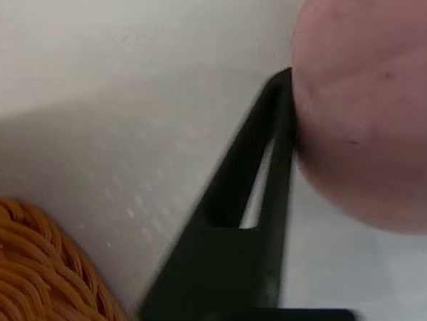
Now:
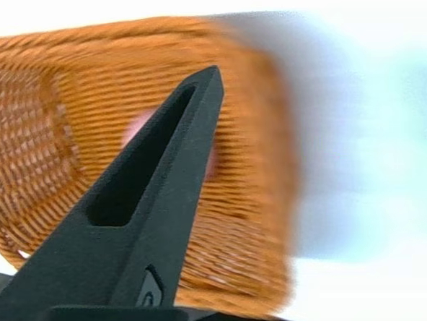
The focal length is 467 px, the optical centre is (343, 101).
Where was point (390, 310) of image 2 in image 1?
out of view
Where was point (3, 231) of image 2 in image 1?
out of view
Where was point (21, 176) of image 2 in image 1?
out of view
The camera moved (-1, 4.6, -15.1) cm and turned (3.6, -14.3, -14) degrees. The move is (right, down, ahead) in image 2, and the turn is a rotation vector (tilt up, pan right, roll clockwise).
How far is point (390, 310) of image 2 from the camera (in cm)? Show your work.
In image 1: out of view, so can't triangulate
Estimated depth: about 39.5 cm
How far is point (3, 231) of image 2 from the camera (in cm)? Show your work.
In image 1: out of view, so can't triangulate
Estimated depth: about 39.1 cm
